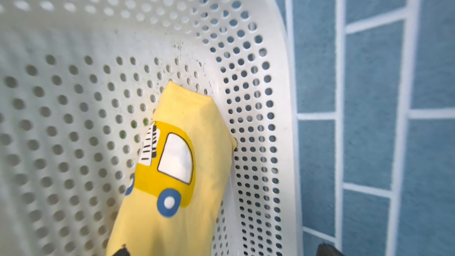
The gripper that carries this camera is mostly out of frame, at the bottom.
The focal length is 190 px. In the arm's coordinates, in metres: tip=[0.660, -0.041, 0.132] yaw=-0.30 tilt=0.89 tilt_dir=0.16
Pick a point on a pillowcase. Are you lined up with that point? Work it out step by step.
Pillowcase: pixel (175, 189)
Where the gripper would land if it went straight down: (152, 210)
Error right in the picture ≈ 0.018 m
Error up in the picture ≈ 0.011 m
Picture right, in the arm's axes = (cos(yaw), sin(yaw)) = (cos(-0.30), sin(-0.30)) = (0.955, -0.296)
Picture up, in the arm's axes = (-sin(yaw), cos(yaw)) = (0.296, 0.955)
Move = error right * picture right + error up * picture up = 0.018 * (0.955, -0.296) + 0.011 * (0.296, 0.955) = (0.020, 0.005) m
Goal = tip + move = (0.660, -0.041) + (0.020, 0.005) = (0.680, -0.036) m
Length of the move = sqrt(0.020^2 + 0.005^2) = 0.021 m
Lined up (within 0.02 m)? 0.021 >= 0.02, so no
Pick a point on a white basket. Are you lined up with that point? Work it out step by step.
White basket: pixel (284, 85)
Where the gripper would land if it went straight down: (152, 210)
Error right in the picture ≈ 0.112 m
Error up in the picture ≈ 0.092 m
Picture right, in the arm's axes = (cos(yaw), sin(yaw)) = (cos(-0.30), sin(-0.30)) = (0.955, -0.296)
Picture up, in the arm's axes = (-sin(yaw), cos(yaw)) = (0.296, 0.955)
Move = error right * picture right + error up * picture up = 0.112 * (0.955, -0.296) + 0.092 * (0.296, 0.955) = (0.134, 0.055) m
Goal = tip + move = (0.660, -0.041) + (0.134, 0.055) = (0.794, 0.014) m
Length of the move = sqrt(0.134^2 + 0.055^2) = 0.145 m
Lined up (within 0.02 m)? 0.145 >= 0.02, so no
